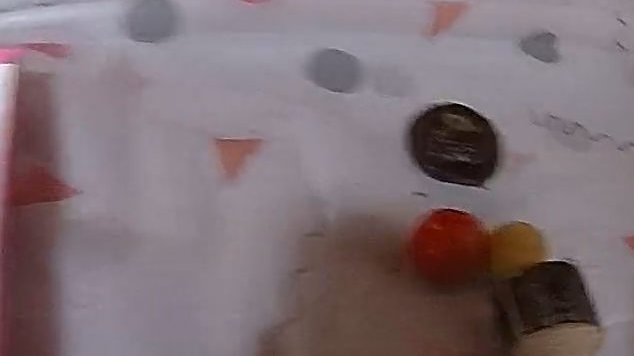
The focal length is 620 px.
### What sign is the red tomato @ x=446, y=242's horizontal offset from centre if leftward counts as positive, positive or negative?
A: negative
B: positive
A

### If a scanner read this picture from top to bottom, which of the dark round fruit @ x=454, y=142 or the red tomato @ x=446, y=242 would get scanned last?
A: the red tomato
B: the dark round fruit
A

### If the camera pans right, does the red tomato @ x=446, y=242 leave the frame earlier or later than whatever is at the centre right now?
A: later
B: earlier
A

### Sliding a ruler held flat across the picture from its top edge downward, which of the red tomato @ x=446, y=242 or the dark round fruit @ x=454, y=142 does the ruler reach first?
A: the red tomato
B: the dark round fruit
B

